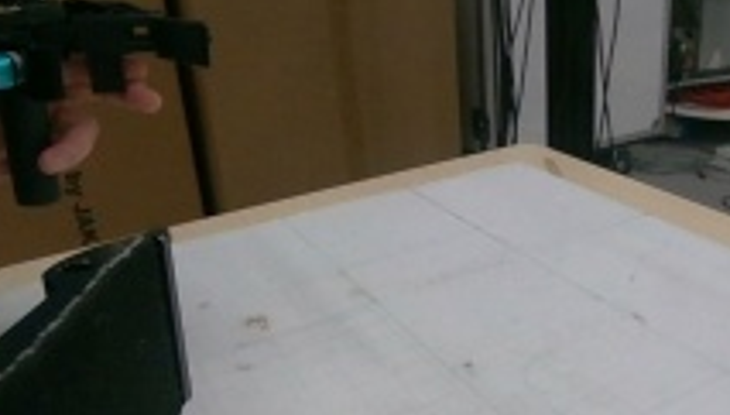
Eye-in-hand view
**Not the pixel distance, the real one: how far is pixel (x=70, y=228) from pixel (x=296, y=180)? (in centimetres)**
Just about 57.1 centimetres.

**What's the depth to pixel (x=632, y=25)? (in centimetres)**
Looks like 253.4 centimetres.

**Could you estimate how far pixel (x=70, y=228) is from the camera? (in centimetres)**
Its depth is about 190.9 centimetres.

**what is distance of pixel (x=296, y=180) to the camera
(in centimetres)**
Pixel (x=296, y=180) sits about 208.6 centimetres away.

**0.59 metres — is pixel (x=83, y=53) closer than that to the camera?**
yep

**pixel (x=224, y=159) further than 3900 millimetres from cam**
nope

